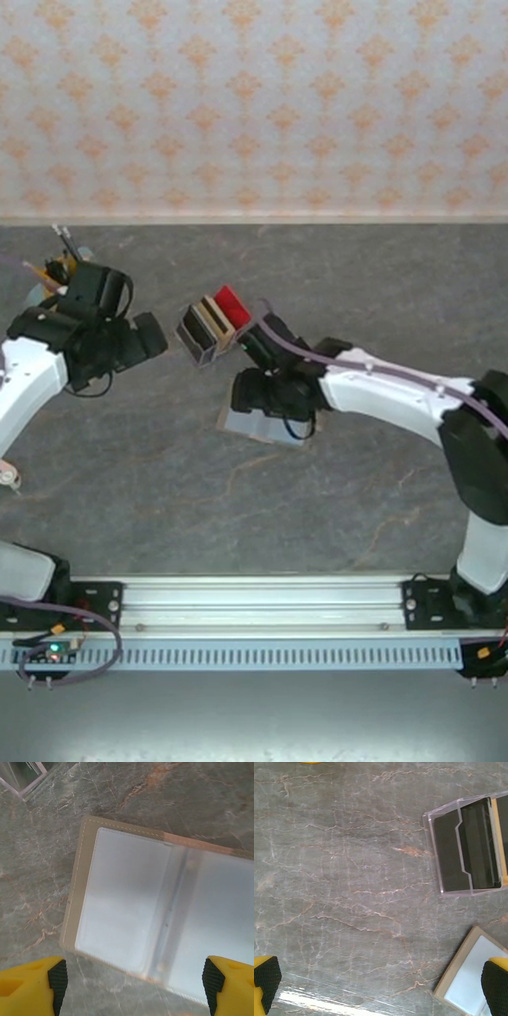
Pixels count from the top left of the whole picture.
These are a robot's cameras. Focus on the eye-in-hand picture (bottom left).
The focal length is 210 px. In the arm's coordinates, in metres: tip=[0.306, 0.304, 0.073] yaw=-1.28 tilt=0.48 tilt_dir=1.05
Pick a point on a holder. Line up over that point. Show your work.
Holder: pixel (174, 915)
Spot straight below the gripper: (158, 933)
Offset right in the image ≈ 0.010 m
Offset up in the image ≈ 0.013 m
Image right, in the arm's axes = (cos(yaw), sin(yaw)) = (cos(-1.28), sin(-1.28)) = (0.287, -0.958)
Image up, in the arm's axes = (-sin(yaw), cos(yaw)) = (0.958, 0.287)
Move = offset right × image right + offset up × image up = 0.010 × (0.287, -0.958) + 0.013 × (0.958, 0.287) = (0.015, -0.006) m
Goal = tip + move = (0.306, 0.304) + (0.015, -0.006) = (0.321, 0.298) m
Length of the move = √(0.015² + (-0.006)²) = 0.016 m
Lined up to begin with (within 0.02 m)? 0.016 < 0.02, so yes
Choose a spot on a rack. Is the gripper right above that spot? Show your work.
Rack: pixel (20, 778)
Spot straight below the gripper: (158, 933)
Offset right in the image ≈ -0.105 m
Offset up in the image ≈ 0.111 m
Image right, in the arm's axes = (cos(yaw), sin(yaw)) = (cos(-1.28), sin(-1.28)) = (0.287, -0.958)
Image up, in the arm's axes = (-sin(yaw), cos(yaw)) = (0.958, 0.287)
Move = offset right × image right + offset up × image up = -0.105 × (0.287, -0.958) + 0.111 × (0.958, 0.287) = (0.076, 0.132) m
Goal = tip + move = (0.306, 0.304) + (0.076, 0.132) = (0.382, 0.436) m
Length of the move = √(0.076² + 0.132²) = 0.152 m
Lined up (within 0.02 m)? 0.152 ≥ 0.02, so no
